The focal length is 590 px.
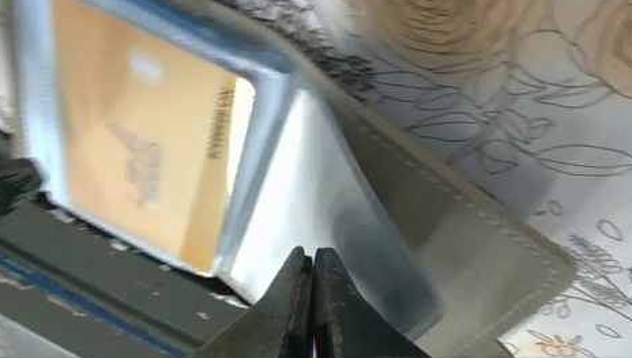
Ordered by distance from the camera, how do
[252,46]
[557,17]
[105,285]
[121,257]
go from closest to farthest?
[557,17] → [252,46] → [121,257] → [105,285]

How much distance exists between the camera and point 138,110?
6.06 inches

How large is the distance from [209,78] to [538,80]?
0.240ft

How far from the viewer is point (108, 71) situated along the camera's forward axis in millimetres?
149

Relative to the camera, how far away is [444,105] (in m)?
0.132

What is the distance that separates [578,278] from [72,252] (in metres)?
0.195

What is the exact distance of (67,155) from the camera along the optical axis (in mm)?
176

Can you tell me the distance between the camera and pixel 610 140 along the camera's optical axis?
122 millimetres

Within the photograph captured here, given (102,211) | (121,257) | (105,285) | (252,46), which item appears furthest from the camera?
(105,285)

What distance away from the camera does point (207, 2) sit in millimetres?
138

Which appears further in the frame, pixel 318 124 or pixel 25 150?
pixel 25 150

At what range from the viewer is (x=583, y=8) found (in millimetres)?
108

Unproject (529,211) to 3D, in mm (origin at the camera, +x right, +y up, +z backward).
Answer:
(51, -8, -141)

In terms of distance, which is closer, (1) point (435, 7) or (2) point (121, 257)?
(1) point (435, 7)

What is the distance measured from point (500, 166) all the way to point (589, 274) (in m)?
0.038

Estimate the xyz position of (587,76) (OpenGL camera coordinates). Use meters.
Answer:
(0.053, 0.020, -0.115)

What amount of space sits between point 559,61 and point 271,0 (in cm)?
6.2

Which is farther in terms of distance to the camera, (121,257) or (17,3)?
(121,257)

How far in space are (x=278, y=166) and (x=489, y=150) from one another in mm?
53

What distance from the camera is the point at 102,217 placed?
0.190 meters

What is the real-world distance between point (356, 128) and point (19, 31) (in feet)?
0.310

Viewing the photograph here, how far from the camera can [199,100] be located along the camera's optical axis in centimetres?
14.5

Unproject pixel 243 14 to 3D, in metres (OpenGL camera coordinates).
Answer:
(-0.017, 0.038, -0.138)
